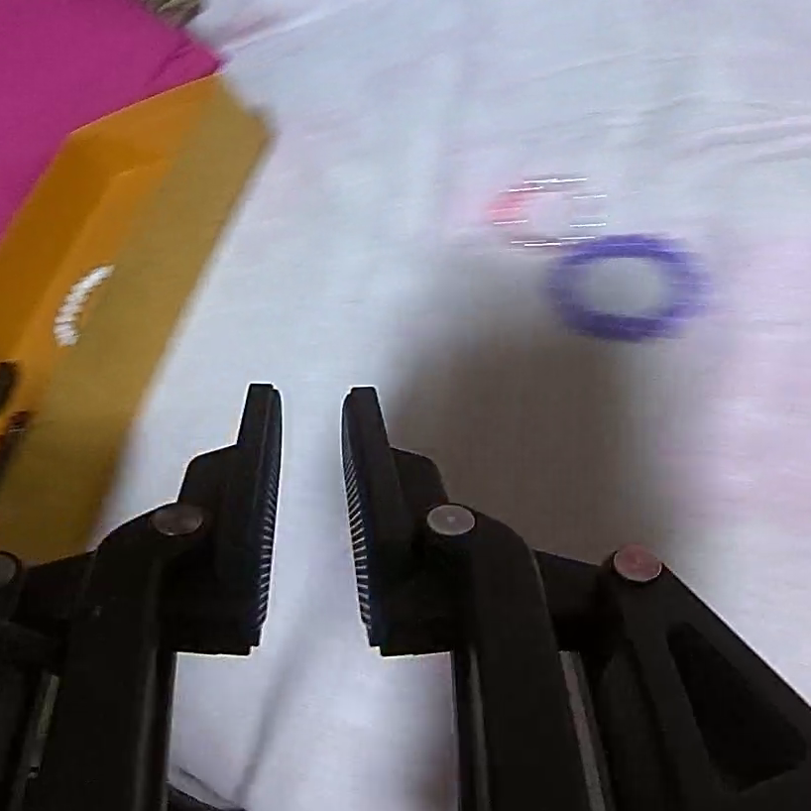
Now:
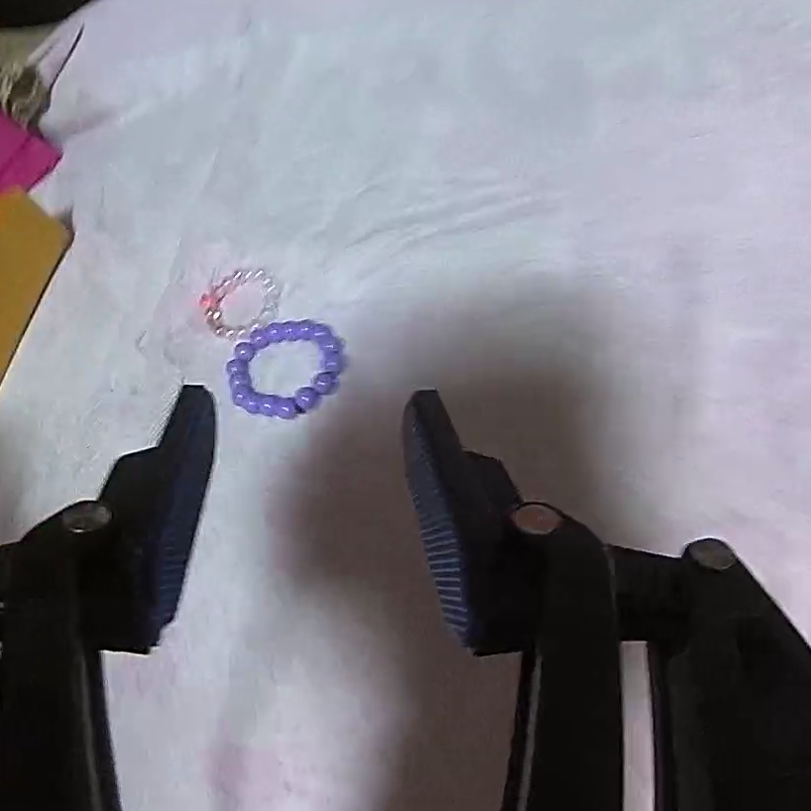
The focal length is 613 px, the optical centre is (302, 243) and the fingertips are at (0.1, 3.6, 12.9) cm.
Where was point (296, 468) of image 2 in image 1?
[651, 399]
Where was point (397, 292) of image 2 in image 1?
[744, 212]
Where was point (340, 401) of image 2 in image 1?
[703, 325]
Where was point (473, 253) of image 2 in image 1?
out of view
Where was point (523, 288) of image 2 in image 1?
out of view
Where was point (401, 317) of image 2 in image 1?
[757, 238]
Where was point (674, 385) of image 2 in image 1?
out of view
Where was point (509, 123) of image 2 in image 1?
[801, 56]
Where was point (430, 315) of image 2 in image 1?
[789, 238]
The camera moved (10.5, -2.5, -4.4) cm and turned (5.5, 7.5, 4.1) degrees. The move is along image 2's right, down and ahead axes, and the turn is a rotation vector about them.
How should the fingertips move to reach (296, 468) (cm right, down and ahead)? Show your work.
Match in image 1: (651, 399)
Lens distortion: too large to triangulate
Depth by eye: about 22.9 cm
Right of the camera: about -0.2 cm
Down from the camera: about 8.8 cm
Offset = (right, down, depth) - fingertips = (-0.2, 8.8, 22.9) - (0.1, 3.6, 12.9) = (-0.3, 5.2, 10.0) cm
Between the fingers? no
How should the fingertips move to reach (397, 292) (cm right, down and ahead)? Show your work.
Match in image 1: (744, 212)
Lens distortion: too large to triangulate
Depth by eye: about 26.3 cm
Right of the camera = (x - centre x) * depth / focal length = (397 - 302) * 26.3 / 613 = 4.1 cm
Down from the camera = (y - centre y) * depth / focal length = (292 - 243) * 26.3 / 613 = 2.1 cm
Offset = (right, down, depth) - fingertips = (4.1, 2.1, 26.3) - (0.1, 3.6, 12.9) = (4.0, -1.5, 13.4) cm
Between the fingers? no
